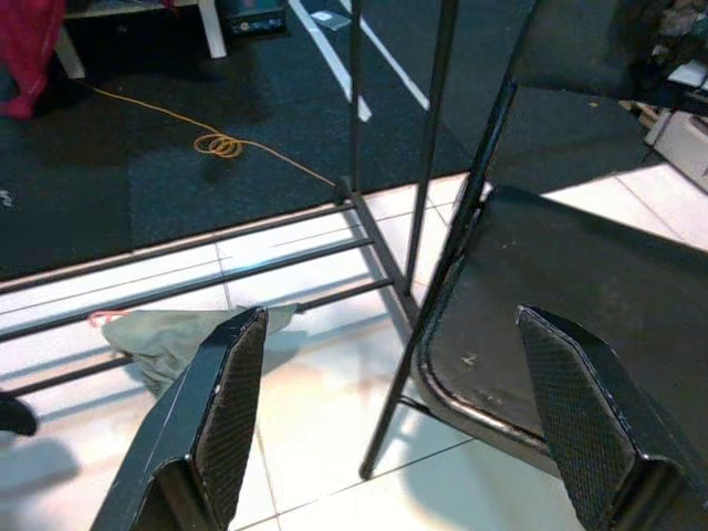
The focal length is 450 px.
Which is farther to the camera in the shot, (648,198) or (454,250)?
(648,198)

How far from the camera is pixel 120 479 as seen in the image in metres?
0.066

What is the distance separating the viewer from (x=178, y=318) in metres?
0.812

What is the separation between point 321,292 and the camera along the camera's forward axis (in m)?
1.011

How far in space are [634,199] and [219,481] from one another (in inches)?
56.70

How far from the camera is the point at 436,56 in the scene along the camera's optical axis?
0.523 meters

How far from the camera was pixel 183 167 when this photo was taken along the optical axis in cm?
119.3

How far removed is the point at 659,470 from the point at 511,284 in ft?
1.726

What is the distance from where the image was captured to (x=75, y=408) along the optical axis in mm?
849

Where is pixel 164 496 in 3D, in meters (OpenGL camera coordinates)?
(-0.029, -0.035, -0.067)

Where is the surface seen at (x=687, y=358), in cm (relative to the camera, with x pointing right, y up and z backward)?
(38.2, -11.3, -51.5)

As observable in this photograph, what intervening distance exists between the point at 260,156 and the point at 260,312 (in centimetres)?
118.6

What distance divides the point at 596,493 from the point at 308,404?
83.6 centimetres

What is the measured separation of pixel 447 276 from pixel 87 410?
73.3 centimetres

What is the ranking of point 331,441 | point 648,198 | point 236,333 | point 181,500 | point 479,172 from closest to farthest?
point 181,500
point 236,333
point 479,172
point 331,441
point 648,198

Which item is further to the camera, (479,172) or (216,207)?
(216,207)

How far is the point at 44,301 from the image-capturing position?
965 millimetres

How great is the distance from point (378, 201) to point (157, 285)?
0.580 metres

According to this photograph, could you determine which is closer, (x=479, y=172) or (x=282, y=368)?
(x=479, y=172)

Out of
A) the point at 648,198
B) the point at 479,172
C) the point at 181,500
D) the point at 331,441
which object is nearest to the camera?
the point at 181,500

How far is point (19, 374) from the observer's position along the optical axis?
0.878 metres

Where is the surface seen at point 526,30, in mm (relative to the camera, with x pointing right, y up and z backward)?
(187, 253, -489)

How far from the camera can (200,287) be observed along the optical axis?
855 millimetres
